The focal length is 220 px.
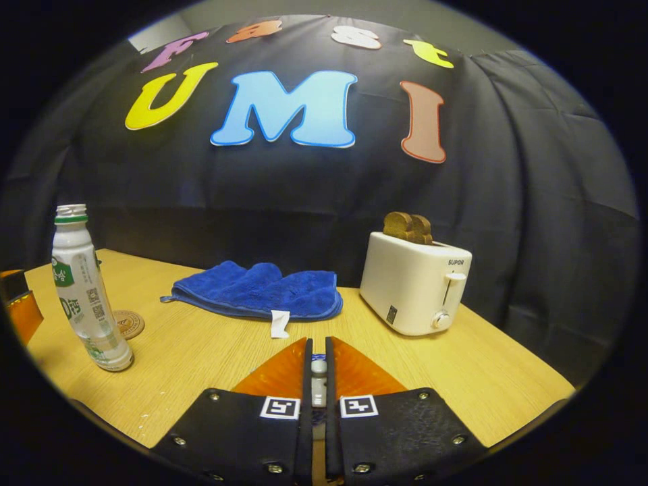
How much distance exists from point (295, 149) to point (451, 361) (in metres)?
0.57

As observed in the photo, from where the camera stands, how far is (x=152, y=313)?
10.15 inches

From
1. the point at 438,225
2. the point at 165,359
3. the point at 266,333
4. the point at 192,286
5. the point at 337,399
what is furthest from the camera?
the point at 438,225

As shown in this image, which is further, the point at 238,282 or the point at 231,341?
the point at 238,282

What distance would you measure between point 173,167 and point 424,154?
68.8 centimetres

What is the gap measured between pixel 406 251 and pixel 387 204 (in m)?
0.24

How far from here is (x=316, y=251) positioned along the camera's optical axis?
0.53 m

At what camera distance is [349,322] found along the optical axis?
350 mm

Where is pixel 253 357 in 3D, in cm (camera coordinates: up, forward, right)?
(-16.2, 22.2, -8.7)

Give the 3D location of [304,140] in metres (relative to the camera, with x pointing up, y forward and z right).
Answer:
(0.285, 0.466, -0.044)

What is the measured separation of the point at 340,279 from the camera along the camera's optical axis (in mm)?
545

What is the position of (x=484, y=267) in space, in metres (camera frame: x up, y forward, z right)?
(-0.072, 0.465, 0.441)

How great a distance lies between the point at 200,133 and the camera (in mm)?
438

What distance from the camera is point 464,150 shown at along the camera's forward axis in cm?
49.3

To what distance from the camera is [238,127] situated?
44.6cm

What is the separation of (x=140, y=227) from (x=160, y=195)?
0.14 metres

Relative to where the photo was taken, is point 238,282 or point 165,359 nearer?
point 165,359

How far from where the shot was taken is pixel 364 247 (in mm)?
531

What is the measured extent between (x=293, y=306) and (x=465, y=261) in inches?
11.48

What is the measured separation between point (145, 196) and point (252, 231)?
36.6 cm

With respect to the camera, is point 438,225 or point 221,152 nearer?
point 221,152

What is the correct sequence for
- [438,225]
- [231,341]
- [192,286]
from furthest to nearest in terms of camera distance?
[438,225], [192,286], [231,341]

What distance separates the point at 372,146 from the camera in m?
0.48
